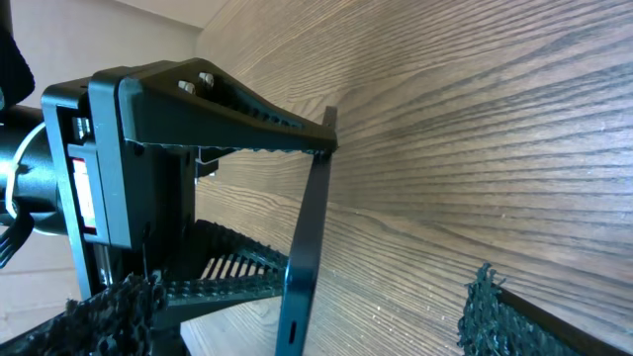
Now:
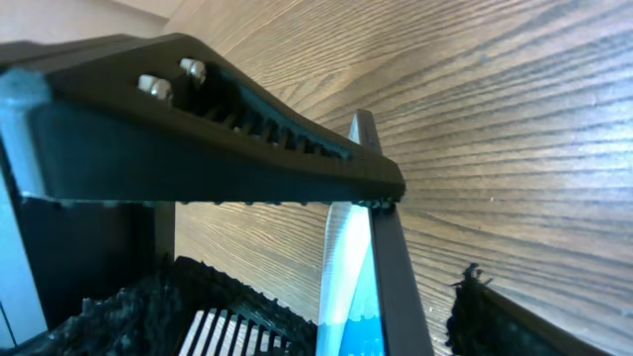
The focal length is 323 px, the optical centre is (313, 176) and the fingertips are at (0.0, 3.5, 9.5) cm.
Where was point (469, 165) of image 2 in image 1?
[482, 182]
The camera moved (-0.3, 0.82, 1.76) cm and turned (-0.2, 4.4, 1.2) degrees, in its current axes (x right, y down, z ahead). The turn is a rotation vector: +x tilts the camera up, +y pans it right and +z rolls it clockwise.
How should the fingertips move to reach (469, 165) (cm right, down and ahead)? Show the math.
Same point in image 1: (482, 182)
Lens distortion: small
Without the rotation = (482, 182) rotated by (0.2, -4.4, -1.2) degrees = (452, 178)
Parallax in x = 452 - 469 = -17 px
Pixels from centre = 452 - 313 = 139 px
Depth = (focal length · move right - pixels from centre · move ahead) / parallax = (323 · (-0.3) - 139 · 1.76) / (-17) = (-96.9 - 244.64) / (-17) = -341.54 / (-17) = 20.1 cm
Right of the camera = (x - centre x) · depth / focal length = (469 - 313) · 20.1 / 323 = 9.7 cm
Down from the camera = (y - centre y) · depth / focal length = (165 - 176) · 20.1 / 323 = -0.7 cm
Offset = (right, down, depth) - fingertips = (9.7, -0.7, 20.1) - (0.0, 3.5, 9.5) = (9.7, -4.2, 10.6) cm
Would closing now pinch that exact spot? no
